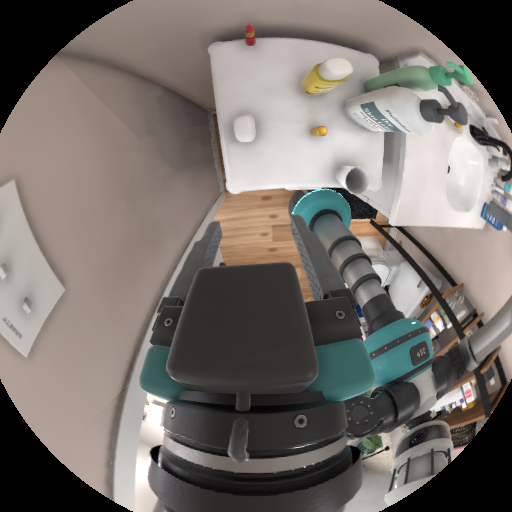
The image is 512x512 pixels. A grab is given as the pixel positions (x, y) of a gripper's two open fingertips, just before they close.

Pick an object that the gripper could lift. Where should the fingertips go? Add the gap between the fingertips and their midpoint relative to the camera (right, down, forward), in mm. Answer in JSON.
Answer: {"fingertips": [[343, 194], [355, 159]], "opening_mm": 76, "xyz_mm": [182, -153, 274]}

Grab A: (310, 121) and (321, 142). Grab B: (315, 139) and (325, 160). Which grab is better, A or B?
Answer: A

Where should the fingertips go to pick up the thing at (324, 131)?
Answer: [[312, 122], [318, 142]]

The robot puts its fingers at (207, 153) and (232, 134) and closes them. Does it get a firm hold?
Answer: No

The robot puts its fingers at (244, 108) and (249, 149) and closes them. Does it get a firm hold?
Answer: Yes

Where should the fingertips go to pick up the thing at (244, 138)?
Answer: [[229, 129], [261, 128]]

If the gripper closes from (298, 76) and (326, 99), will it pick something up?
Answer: No

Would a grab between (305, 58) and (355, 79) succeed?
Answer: Yes

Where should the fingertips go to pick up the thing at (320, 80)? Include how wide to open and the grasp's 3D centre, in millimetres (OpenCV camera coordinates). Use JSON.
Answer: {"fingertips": [[318, 52], [335, 94]], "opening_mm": 77, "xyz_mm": [99, -255, 122]}

